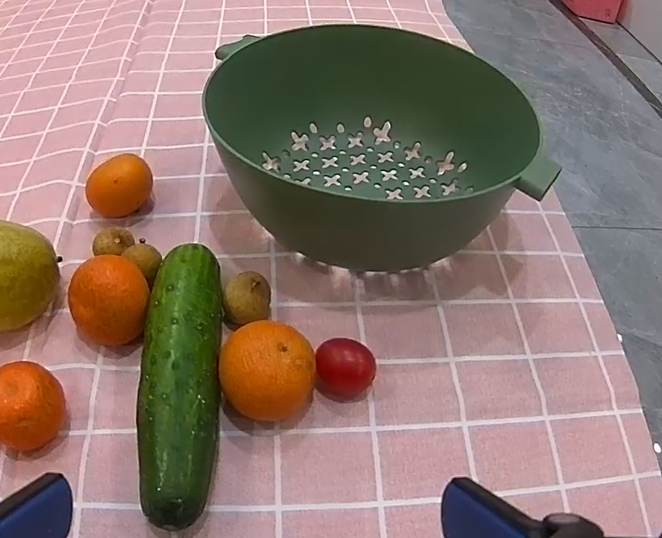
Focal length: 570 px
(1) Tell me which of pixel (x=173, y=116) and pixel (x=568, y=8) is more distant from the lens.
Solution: pixel (x=568, y=8)
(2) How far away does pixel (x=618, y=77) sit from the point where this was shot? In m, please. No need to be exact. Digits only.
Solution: 1.46
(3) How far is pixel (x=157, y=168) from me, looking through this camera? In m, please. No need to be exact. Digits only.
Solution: 0.40
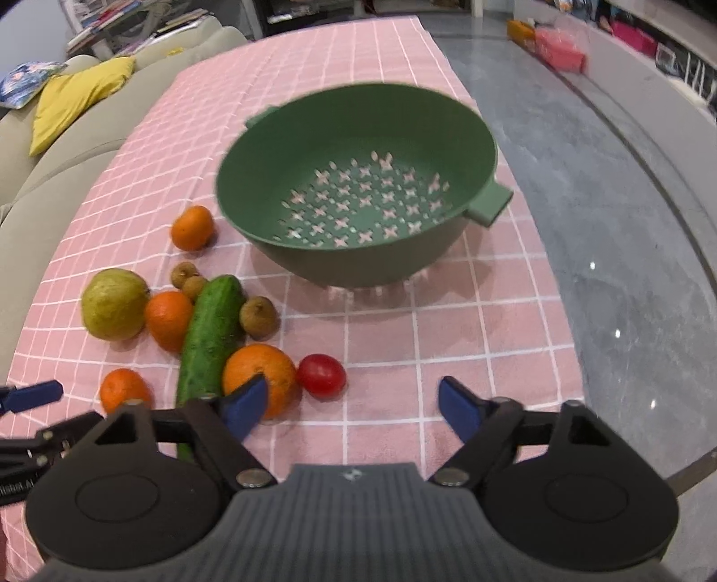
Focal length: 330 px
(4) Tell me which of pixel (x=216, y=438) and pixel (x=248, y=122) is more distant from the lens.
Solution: pixel (x=248, y=122)
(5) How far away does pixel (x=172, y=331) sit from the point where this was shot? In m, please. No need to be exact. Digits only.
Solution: 0.22
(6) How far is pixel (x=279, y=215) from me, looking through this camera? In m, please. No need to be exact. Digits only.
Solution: 0.28
